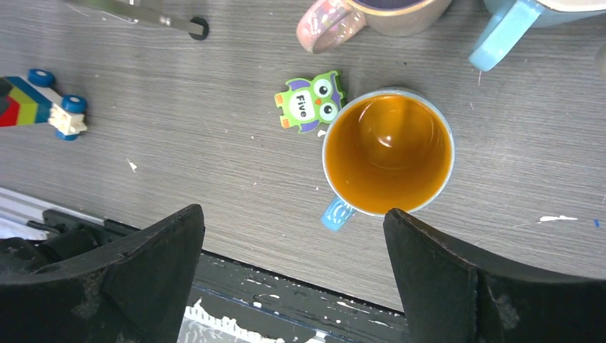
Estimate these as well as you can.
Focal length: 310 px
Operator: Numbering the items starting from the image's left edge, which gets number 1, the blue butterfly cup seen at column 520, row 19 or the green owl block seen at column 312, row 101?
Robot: The green owl block.
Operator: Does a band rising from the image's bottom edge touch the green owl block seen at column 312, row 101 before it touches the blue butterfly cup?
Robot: Yes.
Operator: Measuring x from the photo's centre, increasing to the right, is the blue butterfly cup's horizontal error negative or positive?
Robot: Positive.
